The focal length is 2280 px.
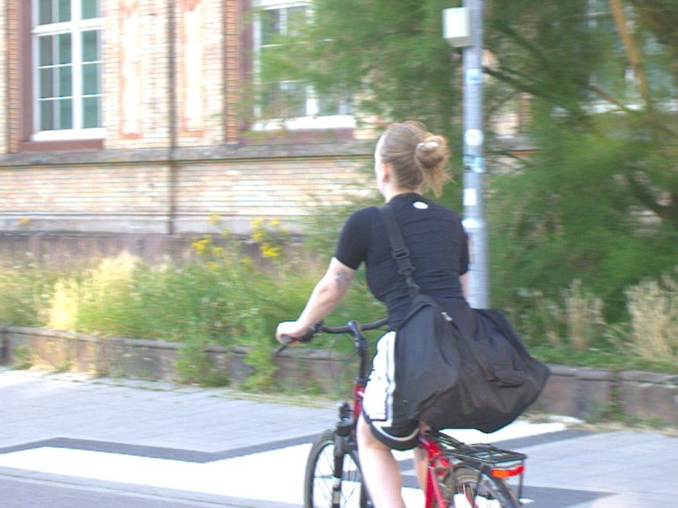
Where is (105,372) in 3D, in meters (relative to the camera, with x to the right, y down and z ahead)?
(-1.79, 0.90, 17.39)

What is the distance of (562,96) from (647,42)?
0.83 meters

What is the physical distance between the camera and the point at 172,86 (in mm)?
27173

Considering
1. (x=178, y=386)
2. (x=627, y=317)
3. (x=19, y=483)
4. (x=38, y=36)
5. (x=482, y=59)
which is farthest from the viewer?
(x=38, y=36)

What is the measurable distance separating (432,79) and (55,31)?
15267mm

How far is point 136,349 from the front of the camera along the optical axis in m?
17.4

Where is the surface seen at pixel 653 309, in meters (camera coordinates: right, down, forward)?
(1.90, 0.33, 13.88)

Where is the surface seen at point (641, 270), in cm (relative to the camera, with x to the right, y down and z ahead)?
(186, 10, 1410)

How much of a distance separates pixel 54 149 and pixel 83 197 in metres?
1.17

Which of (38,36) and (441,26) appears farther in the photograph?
(38,36)

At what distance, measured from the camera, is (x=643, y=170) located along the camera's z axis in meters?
14.8

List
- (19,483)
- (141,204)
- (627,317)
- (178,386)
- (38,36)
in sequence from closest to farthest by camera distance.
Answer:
(19,483)
(627,317)
(178,386)
(141,204)
(38,36)

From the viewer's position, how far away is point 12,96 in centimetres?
3033

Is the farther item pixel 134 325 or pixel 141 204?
pixel 141 204

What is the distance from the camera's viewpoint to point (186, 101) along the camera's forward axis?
26950 millimetres

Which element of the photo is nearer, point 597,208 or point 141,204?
point 597,208

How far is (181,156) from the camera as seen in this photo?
88.0 ft

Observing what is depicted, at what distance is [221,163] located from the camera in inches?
1042

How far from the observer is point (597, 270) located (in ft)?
48.4

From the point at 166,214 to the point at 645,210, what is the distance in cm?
1289

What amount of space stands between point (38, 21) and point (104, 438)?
1652 centimetres

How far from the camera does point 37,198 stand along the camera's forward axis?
29.8 metres

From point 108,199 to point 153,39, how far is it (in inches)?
85.6
